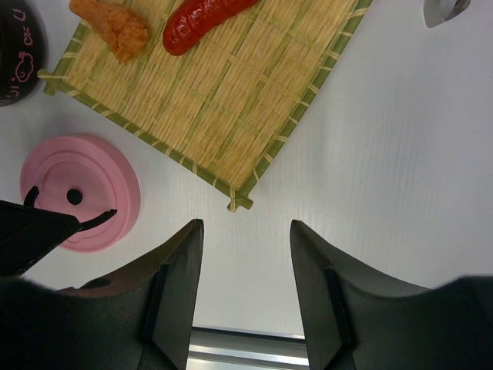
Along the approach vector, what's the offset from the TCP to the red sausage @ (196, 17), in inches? 6.8
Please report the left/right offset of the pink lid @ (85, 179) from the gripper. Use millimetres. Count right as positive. -160
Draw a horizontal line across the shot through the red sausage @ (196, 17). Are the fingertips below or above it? below
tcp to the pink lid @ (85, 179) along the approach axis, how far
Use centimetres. 11.6
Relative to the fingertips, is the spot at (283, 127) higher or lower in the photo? higher
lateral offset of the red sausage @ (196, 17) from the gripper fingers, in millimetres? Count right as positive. -40
